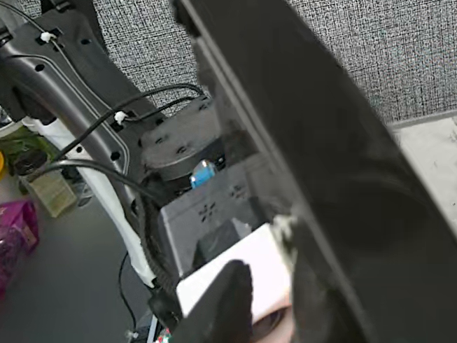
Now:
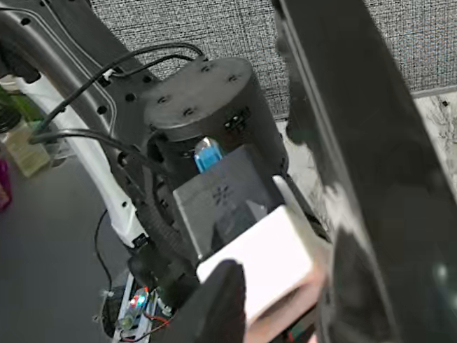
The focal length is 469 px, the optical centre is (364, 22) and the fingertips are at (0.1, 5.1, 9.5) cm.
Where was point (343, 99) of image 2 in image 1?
[285, 118]
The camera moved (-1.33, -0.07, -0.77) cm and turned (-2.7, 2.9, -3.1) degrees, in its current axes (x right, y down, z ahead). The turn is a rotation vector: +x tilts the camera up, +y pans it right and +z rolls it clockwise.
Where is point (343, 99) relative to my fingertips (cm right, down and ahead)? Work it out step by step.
Match in image 1: (285, 118)
Lens distortion: small
Corrected for the turn = (285, 118) rotated by (2.7, -2.9, 3.1) degrees = (257, 91)
Parallax in x = 257 - 343 = -86 px
Pixels from centre = 257 - 364 = -107 px
Depth = (focal length · move right - pixels from centre · move ahead) / parallax = (469 · (-1.33) - (-107) · (-0.77)) / (-86) = (-623.77 - 82.39) / (-86) = -706.16 / (-86) = 8.2 cm
Right of the camera ≈ -0.4 cm
Down from the camera ≈ 1.2 cm
Offset = (right, down, depth) - fingertips = (-0.4, 1.2, 8.2) - (0.1, 5.1, 9.5) = (-0.5, -3.9, -1.3) cm
Between the fingers? no
